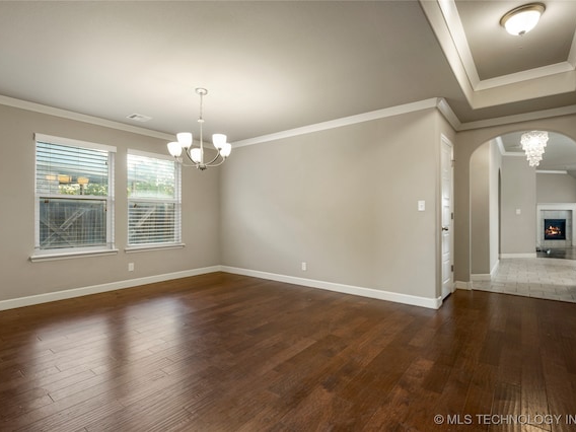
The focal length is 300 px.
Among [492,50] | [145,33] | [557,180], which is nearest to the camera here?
[145,33]

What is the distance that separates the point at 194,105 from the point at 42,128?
6.86 feet

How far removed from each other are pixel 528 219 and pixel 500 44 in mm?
6821

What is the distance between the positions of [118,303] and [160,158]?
256 cm

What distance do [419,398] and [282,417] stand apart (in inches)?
35.1

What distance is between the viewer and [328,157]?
4.73 metres

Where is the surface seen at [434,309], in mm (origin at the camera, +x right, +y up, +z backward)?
(1826, -1168, -3678)

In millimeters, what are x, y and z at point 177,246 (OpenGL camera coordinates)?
(-2035, -576, -5607)

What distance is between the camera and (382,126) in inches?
163

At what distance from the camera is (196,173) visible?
5910 mm

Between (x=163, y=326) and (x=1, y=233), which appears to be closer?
(x=163, y=326)

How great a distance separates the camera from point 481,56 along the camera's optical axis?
3188mm

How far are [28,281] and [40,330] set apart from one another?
1249 millimetres

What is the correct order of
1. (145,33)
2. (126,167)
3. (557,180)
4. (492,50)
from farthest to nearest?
(557,180)
(126,167)
(492,50)
(145,33)

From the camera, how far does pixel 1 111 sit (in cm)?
382

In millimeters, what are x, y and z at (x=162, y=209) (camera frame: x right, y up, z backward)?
(-2255, 117, -5464)

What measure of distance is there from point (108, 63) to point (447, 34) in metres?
3.20

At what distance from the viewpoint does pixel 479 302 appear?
4.00m

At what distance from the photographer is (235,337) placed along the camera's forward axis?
293 centimetres

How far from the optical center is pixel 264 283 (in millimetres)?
5179

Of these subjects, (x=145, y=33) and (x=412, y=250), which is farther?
(x=412, y=250)

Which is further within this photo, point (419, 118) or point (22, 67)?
point (419, 118)

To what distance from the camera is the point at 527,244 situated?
26.2ft
